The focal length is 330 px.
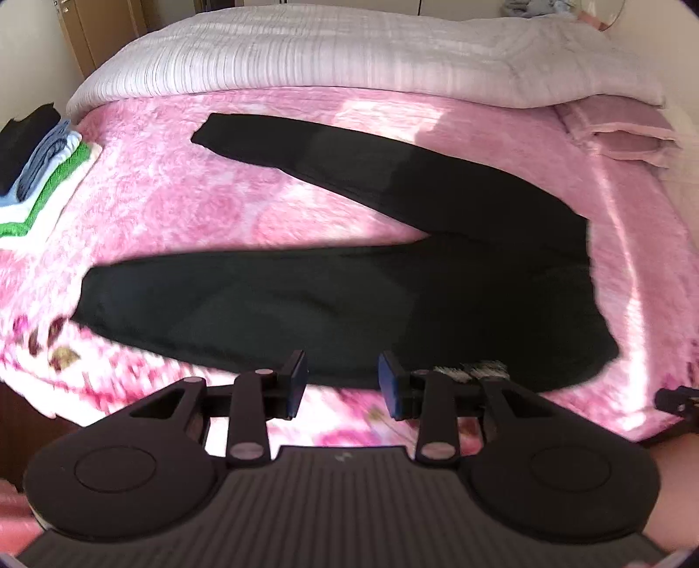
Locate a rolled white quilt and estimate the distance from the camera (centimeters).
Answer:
(350, 48), 69.2 centimeters

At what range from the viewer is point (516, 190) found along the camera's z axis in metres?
0.59

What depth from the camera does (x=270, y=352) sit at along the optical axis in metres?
0.41

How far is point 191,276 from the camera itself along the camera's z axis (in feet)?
1.50

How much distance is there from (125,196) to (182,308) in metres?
0.33

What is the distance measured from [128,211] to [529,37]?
128.9 centimetres

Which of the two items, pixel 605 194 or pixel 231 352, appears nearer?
pixel 231 352

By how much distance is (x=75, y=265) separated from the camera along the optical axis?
45.5 centimetres

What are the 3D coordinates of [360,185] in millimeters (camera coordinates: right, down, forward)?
(27, -171, 572)

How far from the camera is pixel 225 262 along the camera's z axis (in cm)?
47.2

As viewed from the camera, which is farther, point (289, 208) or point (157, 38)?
point (157, 38)

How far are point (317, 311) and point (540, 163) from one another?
2.108ft

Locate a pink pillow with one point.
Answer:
[625,136]

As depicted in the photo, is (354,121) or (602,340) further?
(354,121)

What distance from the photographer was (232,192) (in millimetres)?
557

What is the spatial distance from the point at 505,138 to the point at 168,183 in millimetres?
773

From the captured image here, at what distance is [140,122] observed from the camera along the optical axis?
68.3 centimetres

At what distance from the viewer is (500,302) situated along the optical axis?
44.9cm

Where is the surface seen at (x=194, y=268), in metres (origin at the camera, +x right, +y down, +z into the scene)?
(-0.229, -0.019, 0.463)

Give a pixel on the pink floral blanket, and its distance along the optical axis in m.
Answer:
[184,206], 0.537 m
